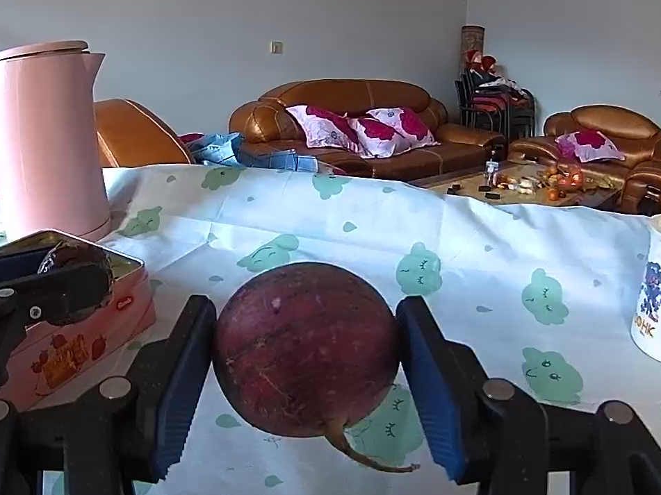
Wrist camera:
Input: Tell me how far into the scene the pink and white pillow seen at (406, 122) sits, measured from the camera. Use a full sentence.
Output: The estimated depth of the pink and white pillow seen at (406, 122) from the camera is 3.104 m.
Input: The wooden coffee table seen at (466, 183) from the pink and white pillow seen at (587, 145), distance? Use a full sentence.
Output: Going straight from the wooden coffee table seen at (466, 183) to the pink and white pillow seen at (587, 145) covers 1.710 m.
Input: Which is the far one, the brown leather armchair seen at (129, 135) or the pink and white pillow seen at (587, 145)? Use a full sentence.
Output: From the camera's viewpoint, the farther of the brown leather armchair seen at (129, 135) and the pink and white pillow seen at (587, 145) is the pink and white pillow.
